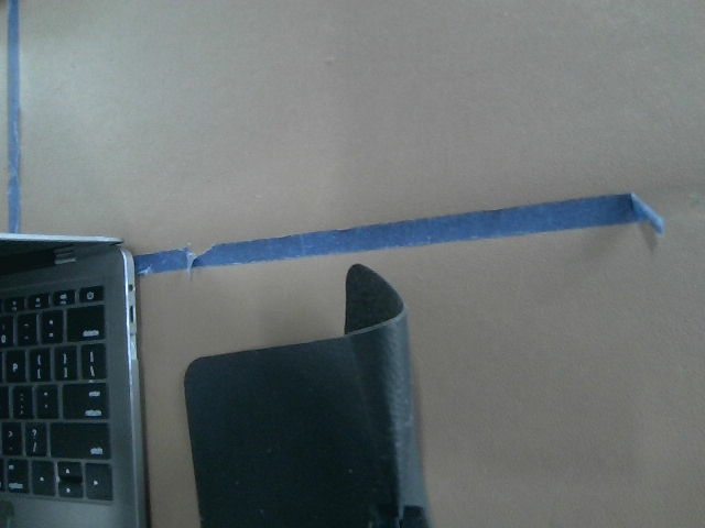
Of the spot at pixel <658, 353> and the spot at pixel <426, 468>, the shallower in depth is the spot at pixel <658, 353>.
Of the spot at pixel <628, 156> and the spot at pixel <46, 392>, the camera is closer to the spot at pixel <628, 156>.
The estimated depth of the spot at pixel <57, 289> from the camera is 0.255 m.
Between the spot at pixel <592, 413> and the spot at pixel <87, 454>, the one lying at greater depth is the spot at pixel <87, 454>.
